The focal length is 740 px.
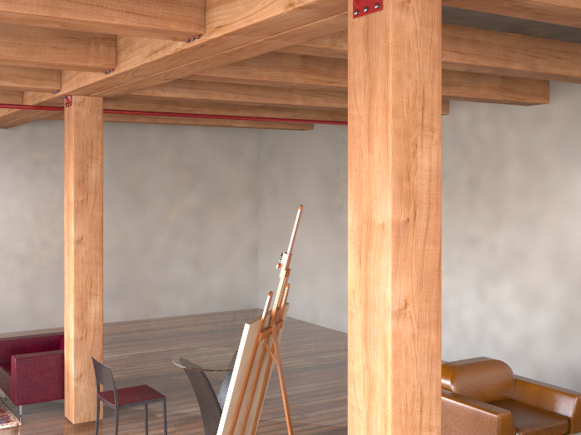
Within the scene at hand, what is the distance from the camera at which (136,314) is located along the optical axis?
12.1 metres

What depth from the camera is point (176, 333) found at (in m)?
11.1

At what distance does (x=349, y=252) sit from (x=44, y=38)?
3.05 metres

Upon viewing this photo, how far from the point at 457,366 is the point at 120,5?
161 inches

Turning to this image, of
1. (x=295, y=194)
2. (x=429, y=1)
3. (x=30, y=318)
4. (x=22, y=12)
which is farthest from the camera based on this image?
(x=295, y=194)

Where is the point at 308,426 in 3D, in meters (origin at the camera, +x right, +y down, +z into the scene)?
(0.16, 1.94, 6.96)

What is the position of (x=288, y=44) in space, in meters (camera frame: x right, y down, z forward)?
(-0.01, -1.03, 4.36)

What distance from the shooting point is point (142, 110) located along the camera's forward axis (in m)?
8.65

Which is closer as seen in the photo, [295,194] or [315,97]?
[315,97]

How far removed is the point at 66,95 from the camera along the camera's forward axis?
22.1 feet

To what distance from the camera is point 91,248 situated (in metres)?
6.88

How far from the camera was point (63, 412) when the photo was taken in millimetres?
7227

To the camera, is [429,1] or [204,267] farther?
[204,267]

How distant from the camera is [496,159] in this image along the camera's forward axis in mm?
8806

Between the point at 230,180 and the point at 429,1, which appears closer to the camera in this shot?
the point at 429,1

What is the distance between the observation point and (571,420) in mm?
6062

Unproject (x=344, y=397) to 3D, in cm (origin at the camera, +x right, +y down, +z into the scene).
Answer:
(56, 189, 789)

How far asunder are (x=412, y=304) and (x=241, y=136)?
33.4 feet

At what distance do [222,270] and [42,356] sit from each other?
6.11m

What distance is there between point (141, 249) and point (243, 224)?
199cm

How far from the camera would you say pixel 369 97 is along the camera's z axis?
126 inches

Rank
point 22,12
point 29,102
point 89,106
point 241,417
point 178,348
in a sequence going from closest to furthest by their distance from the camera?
point 22,12
point 241,417
point 89,106
point 29,102
point 178,348

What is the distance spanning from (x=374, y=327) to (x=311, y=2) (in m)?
1.48
